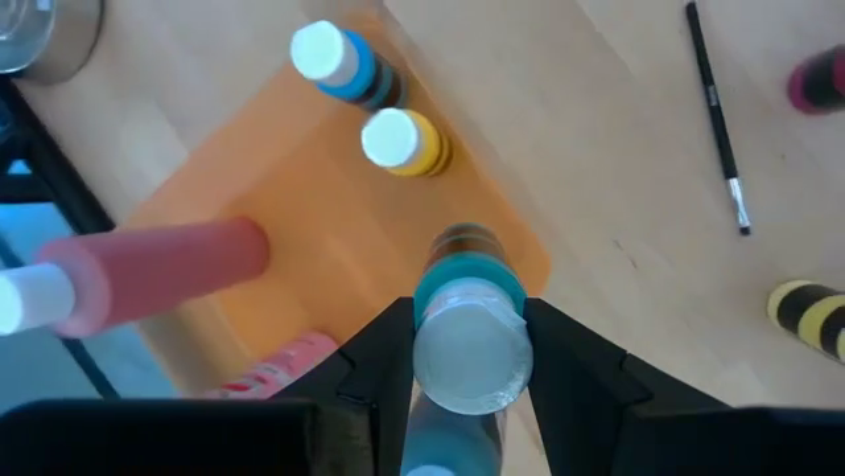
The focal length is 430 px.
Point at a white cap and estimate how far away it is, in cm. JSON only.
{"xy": [36, 286], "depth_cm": 18.3}
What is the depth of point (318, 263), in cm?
32.4
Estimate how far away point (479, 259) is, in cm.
11.6
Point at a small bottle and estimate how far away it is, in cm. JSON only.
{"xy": [336, 60], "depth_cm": 20.0}
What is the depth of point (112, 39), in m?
0.34
